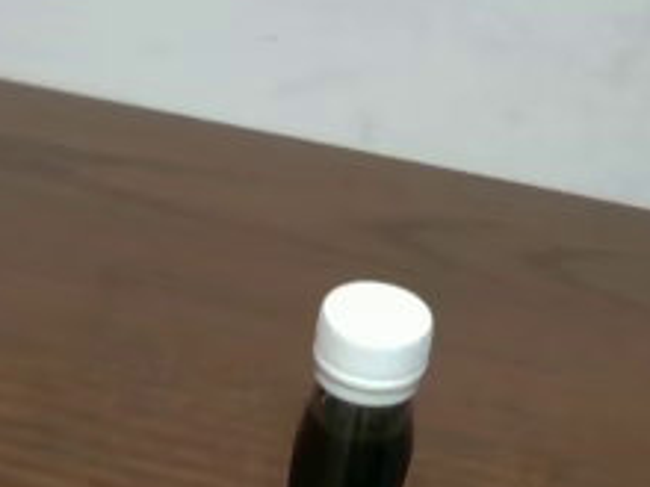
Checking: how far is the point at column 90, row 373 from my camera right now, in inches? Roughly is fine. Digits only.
15
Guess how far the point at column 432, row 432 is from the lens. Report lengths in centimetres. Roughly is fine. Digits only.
38
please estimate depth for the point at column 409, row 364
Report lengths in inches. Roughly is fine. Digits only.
9
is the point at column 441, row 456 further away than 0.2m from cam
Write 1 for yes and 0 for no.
1
